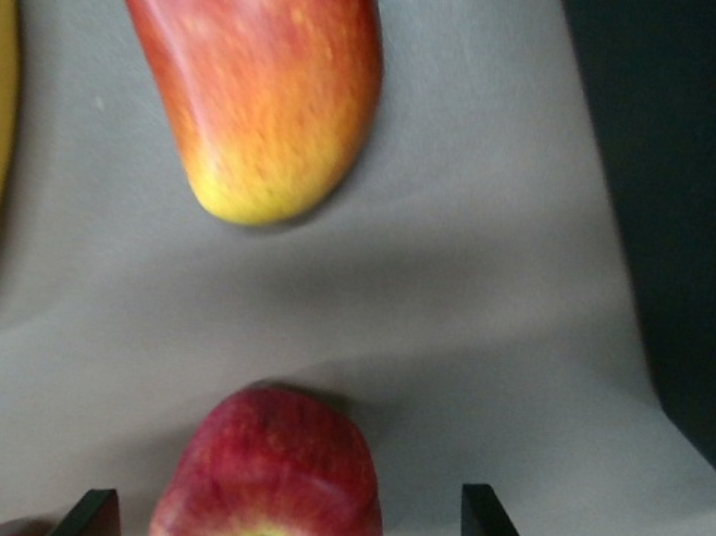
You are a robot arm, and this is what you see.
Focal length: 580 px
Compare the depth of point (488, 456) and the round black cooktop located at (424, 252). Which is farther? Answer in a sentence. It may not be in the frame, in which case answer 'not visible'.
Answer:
not visible
Depth estimate for point (132, 421), please. Measure in cm. Answer in a sentence.
Answer:
That's 20.2 cm.
Point to an apple. It may not be in the frame, in which case answer 'not visible'.
Answer:
(266, 514)
What's the range from the camera to point (241, 233) (cm)? Answer in a sentence.
Answer:
That's 18.9 cm.
